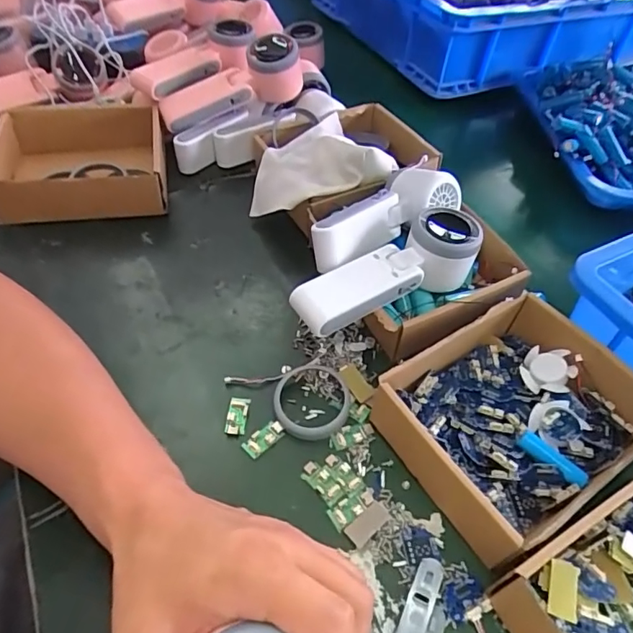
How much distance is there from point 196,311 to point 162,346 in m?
0.049

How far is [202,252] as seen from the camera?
50.9 cm

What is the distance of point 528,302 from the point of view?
1.367 ft

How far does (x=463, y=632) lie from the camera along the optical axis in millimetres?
301

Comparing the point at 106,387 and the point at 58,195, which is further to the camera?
the point at 58,195

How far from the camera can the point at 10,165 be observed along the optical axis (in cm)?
56.6

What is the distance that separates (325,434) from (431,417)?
0.080m

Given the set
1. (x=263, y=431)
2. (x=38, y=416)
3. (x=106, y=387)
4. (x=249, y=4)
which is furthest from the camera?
(x=249, y=4)

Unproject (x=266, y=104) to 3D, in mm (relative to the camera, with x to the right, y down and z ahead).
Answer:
(-58, -246, 577)

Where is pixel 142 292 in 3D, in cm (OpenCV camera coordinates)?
(-16.0, -2.2, 46.8)

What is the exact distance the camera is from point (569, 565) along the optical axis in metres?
0.297

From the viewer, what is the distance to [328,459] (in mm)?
366

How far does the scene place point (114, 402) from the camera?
33.4cm

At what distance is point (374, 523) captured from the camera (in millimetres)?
338

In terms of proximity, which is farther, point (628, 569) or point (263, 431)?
point (263, 431)

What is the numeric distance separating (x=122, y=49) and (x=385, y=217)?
456mm

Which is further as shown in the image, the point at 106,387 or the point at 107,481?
the point at 106,387

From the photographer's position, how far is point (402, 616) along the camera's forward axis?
0.303 metres

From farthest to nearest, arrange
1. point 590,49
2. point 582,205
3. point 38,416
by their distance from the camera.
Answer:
point 590,49
point 582,205
point 38,416

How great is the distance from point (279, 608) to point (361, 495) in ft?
0.425

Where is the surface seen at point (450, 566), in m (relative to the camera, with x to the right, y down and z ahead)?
(0.086, 0.160, 0.325)

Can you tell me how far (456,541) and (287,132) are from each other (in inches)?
17.38

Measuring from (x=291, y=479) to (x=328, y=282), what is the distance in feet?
0.484
